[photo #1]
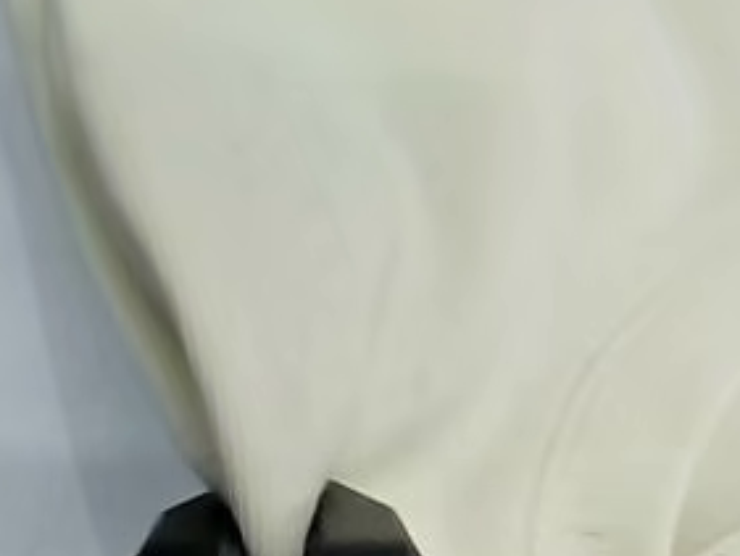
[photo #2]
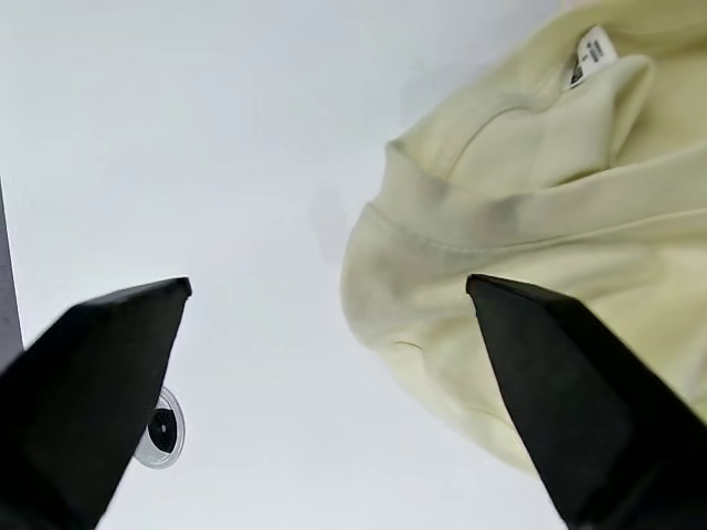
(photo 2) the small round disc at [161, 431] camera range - 0.254 metres
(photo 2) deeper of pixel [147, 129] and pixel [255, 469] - pixel [147, 129]
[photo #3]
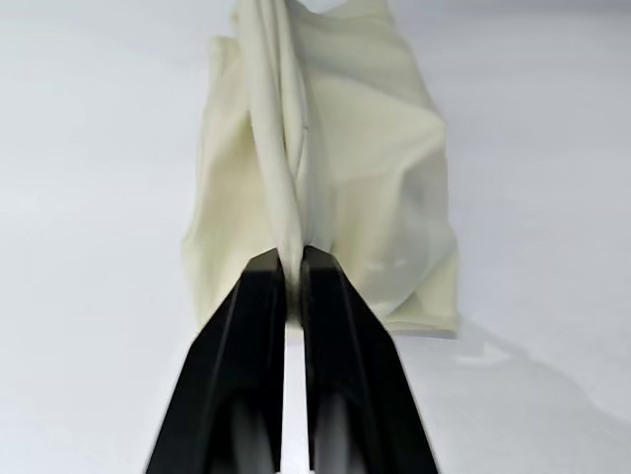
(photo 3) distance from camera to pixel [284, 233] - 0.081 metres
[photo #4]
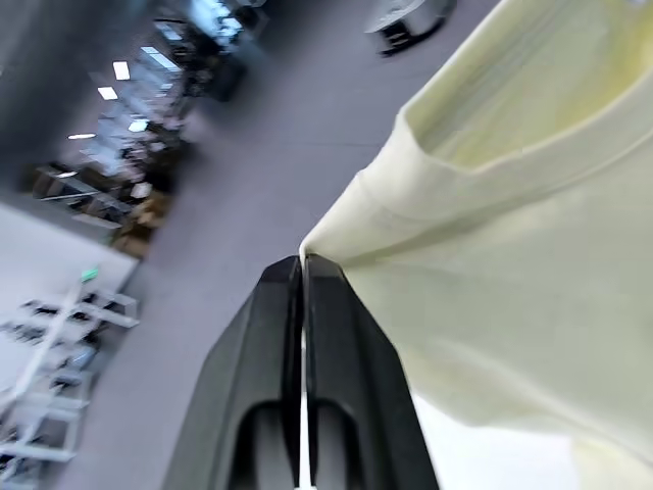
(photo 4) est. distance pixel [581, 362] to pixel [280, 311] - 0.169 metres
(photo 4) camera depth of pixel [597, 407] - 0.160 metres
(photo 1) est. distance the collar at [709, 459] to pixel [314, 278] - 0.063 metres
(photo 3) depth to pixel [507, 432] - 0.149 metres
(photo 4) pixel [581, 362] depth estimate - 0.155 metres
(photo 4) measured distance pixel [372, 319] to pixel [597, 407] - 0.173 metres
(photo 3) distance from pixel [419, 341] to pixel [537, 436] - 0.070 metres
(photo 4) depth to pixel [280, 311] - 0.067 metres
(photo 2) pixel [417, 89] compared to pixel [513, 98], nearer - pixel [513, 98]
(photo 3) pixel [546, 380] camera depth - 0.154 metres
